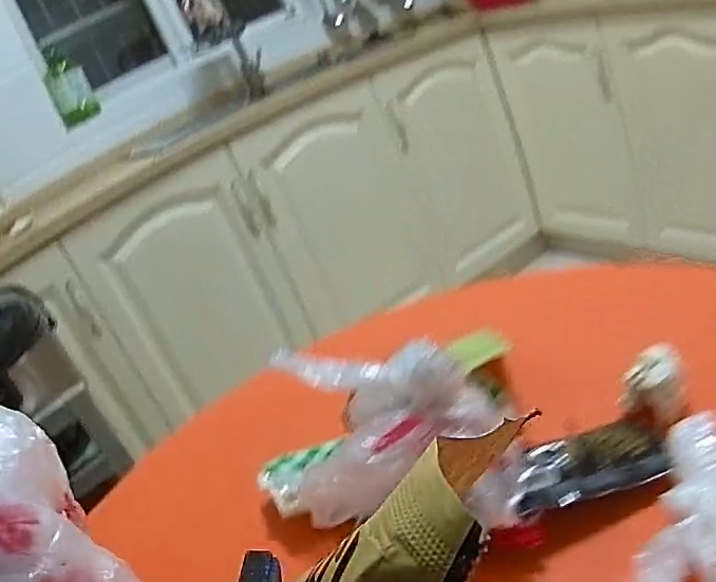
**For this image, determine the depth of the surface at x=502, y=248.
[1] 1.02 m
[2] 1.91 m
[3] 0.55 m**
[2] 1.91 m

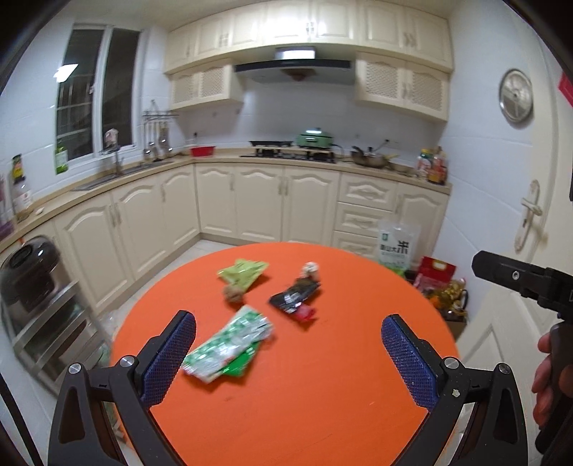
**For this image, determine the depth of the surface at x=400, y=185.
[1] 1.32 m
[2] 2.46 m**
[1] 1.32 m

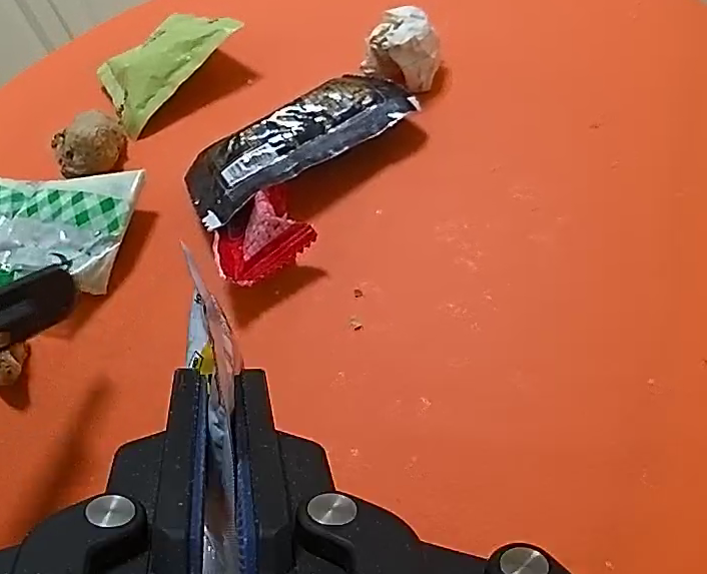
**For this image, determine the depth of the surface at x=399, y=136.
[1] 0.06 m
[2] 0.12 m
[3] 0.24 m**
[3] 0.24 m

